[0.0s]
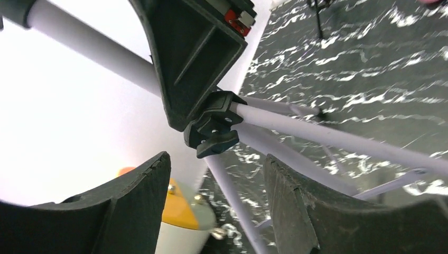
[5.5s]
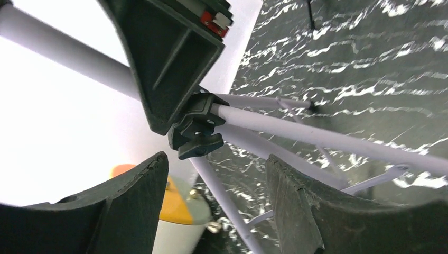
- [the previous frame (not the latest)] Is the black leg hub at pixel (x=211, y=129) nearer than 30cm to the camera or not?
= Yes.
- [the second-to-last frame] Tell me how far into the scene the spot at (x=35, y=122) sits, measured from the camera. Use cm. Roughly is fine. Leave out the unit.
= 52
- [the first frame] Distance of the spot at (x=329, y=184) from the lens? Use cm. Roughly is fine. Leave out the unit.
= 28
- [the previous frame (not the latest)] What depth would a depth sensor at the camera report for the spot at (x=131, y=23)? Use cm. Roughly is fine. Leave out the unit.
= 61
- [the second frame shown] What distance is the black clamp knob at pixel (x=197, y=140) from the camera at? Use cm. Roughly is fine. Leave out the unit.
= 17
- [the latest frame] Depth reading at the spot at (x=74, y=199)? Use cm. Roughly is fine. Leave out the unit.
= 7
